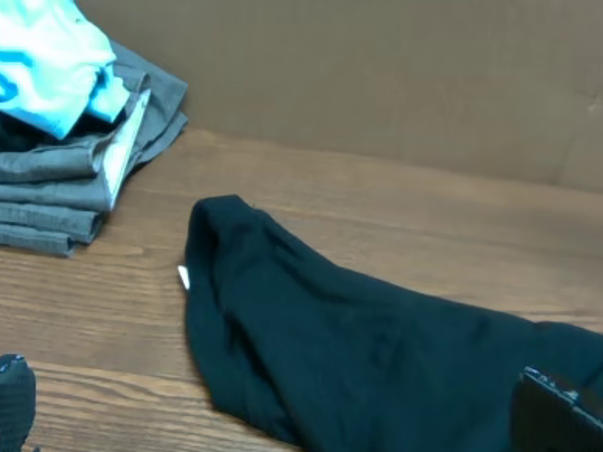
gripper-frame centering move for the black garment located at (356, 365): right 4.8 centimeters, down 14.7 centimeters
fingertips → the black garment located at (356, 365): 22.3 centimeters
